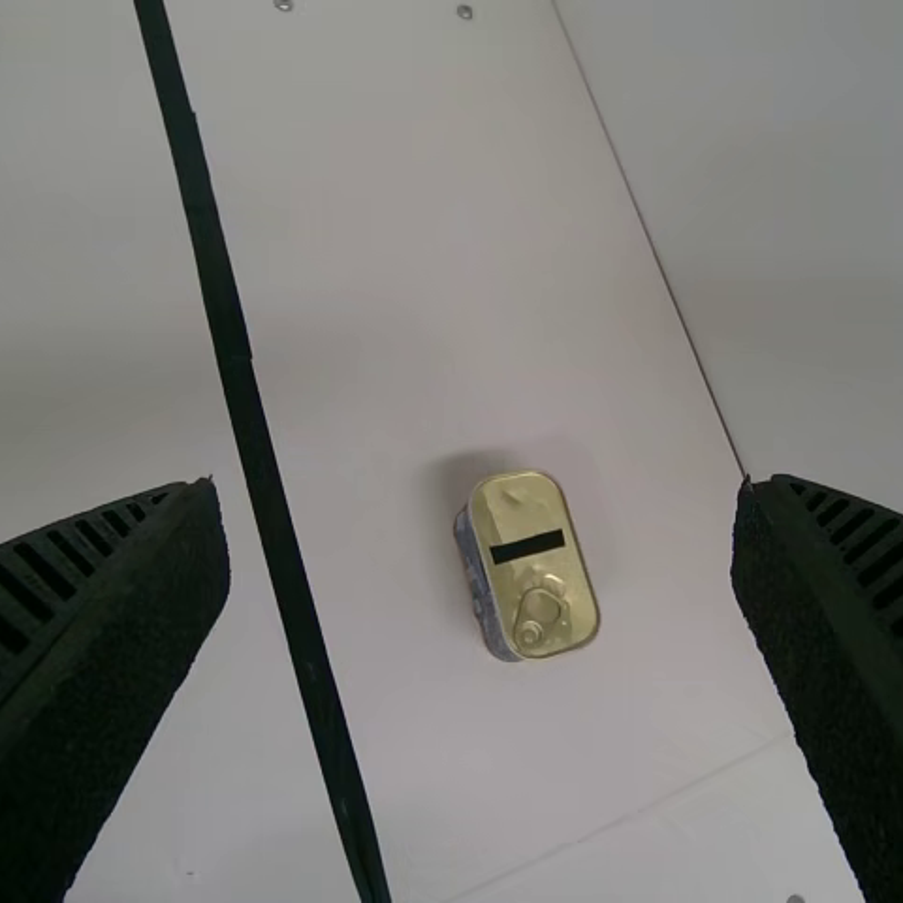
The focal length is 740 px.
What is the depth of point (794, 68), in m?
0.425
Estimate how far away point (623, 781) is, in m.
0.422
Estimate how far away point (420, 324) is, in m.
0.476
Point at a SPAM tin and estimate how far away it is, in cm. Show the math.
Position in the image: (529, 565)
Edge pixels: (494, 475), (552, 656)
Span in the image = √((552 - 494)² + (656 - 475)²) = 190 px
Real span ≈ 10.0 cm
Distance = focal length × real span / span in the image = 740 × 10.0 / 190 = 38.9 cm
